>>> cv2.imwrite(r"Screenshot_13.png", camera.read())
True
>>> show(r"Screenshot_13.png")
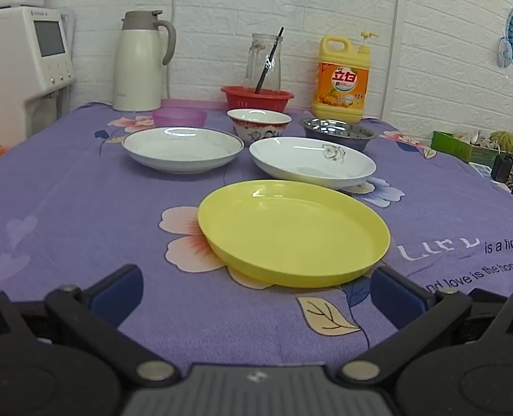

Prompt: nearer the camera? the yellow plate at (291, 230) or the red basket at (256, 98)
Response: The yellow plate, I think.

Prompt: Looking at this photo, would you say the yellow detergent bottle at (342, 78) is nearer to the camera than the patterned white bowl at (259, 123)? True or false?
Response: false

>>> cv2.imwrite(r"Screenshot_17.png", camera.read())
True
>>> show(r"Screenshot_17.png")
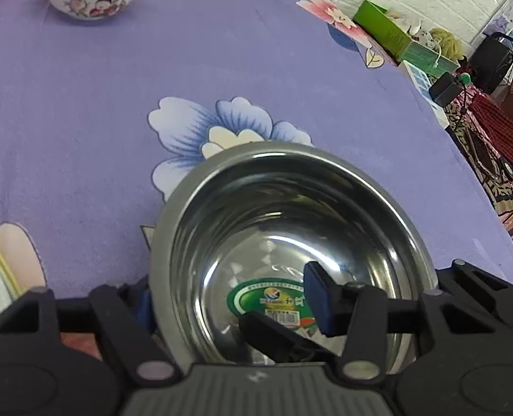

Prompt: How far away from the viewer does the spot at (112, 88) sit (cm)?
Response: Estimated at 22.3 centimeters.

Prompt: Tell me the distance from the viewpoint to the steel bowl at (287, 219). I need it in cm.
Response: Looks like 17.8 centimeters.

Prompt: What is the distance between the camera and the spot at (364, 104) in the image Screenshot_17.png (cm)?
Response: Approximately 35.9 centimeters.

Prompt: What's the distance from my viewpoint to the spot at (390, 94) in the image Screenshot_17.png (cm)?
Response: The spot at (390, 94) in the image Screenshot_17.png sits about 41.2 centimeters away.

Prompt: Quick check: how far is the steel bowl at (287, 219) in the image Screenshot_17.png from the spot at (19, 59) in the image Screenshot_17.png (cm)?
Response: ~22.4 centimeters

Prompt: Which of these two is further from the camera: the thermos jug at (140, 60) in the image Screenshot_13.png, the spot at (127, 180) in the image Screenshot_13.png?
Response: the thermos jug at (140, 60) in the image Screenshot_13.png

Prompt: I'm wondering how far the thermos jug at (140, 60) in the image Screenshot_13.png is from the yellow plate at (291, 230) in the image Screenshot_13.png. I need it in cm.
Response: It comes to 65.0 centimeters.

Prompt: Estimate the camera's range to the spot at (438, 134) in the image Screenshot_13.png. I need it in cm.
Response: Its depth is about 108.0 centimeters.

